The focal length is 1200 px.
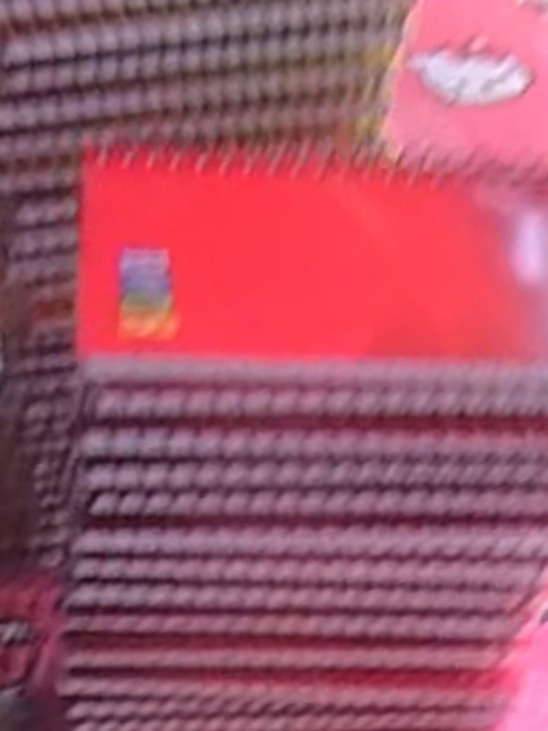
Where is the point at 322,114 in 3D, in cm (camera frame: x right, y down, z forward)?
(1.5, -7.9, 38.7)

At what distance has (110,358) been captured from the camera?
260 mm

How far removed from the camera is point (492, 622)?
0.33 m

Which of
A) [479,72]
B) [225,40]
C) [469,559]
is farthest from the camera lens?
[479,72]

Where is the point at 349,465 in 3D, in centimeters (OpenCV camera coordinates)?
(1.8, 2.4, 28.5)

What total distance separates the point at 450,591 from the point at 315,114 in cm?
15.8

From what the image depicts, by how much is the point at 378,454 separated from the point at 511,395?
0.109 ft

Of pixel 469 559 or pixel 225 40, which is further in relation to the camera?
pixel 225 40

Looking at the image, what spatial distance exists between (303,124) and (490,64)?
511mm

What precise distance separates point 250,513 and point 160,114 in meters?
0.14

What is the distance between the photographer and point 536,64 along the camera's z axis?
86.3cm

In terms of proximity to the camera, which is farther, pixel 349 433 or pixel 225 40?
pixel 225 40

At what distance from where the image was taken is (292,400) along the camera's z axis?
0.890 ft

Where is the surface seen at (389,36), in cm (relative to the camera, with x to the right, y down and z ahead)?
(3.5, -10.0, 37.6)

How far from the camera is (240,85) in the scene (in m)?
0.37

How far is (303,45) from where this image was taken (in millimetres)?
368

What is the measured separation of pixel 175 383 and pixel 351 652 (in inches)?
4.39

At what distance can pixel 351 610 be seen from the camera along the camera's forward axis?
12.73 inches

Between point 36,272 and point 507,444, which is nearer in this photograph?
point 507,444

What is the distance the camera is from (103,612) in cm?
31.3

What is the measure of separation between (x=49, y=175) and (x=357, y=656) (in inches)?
6.67

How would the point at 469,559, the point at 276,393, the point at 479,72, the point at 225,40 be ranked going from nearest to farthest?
the point at 276,393
the point at 469,559
the point at 225,40
the point at 479,72

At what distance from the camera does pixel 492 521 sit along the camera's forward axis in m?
0.31
